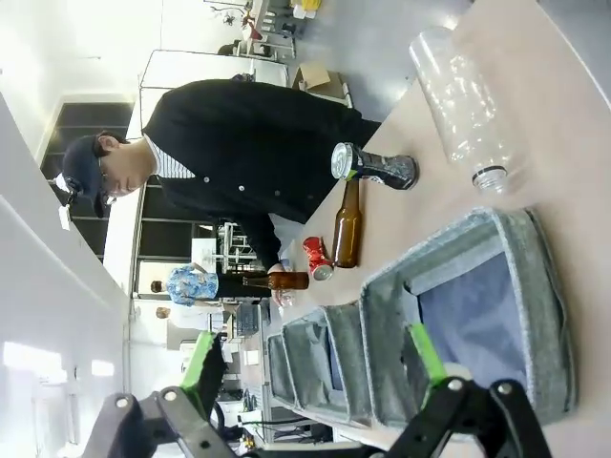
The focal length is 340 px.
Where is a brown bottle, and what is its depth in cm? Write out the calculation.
Position in the image: (348, 219)
Endpoints: (335, 222), (361, 225)
Span in the image = sqrt((361 - 335)^2 + (225 - 222)^2) = 26 px
True span ≈ 5.3 cm
Depth = focal length * true span / span in the image = 340 * 5.3 / 26 = 69.3 cm
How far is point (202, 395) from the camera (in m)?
0.10
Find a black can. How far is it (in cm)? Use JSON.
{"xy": [397, 172], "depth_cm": 51.1}
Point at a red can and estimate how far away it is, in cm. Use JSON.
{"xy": [321, 267], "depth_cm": 83.1}
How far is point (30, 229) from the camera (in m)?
2.34
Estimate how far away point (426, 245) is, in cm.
37.4
